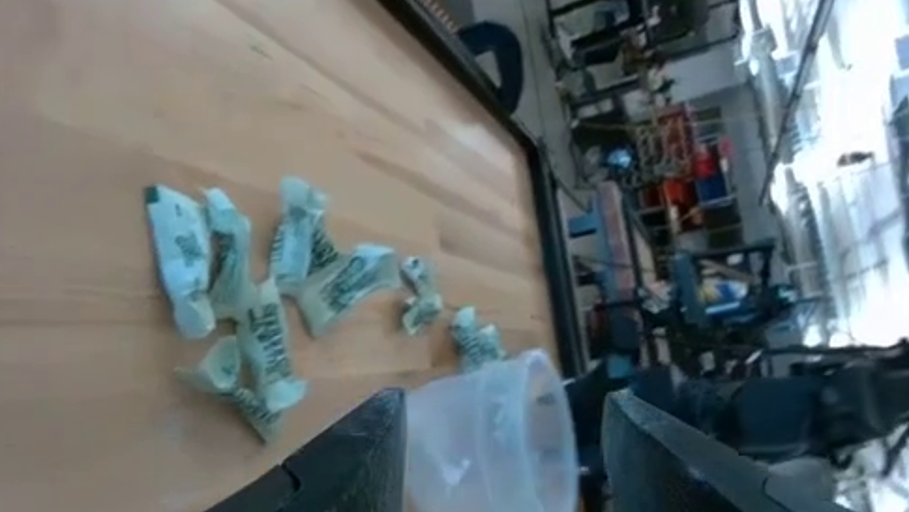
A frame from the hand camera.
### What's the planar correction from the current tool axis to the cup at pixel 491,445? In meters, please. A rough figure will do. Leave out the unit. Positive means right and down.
0.01, 0.12

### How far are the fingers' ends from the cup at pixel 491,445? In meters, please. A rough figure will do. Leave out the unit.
0.22

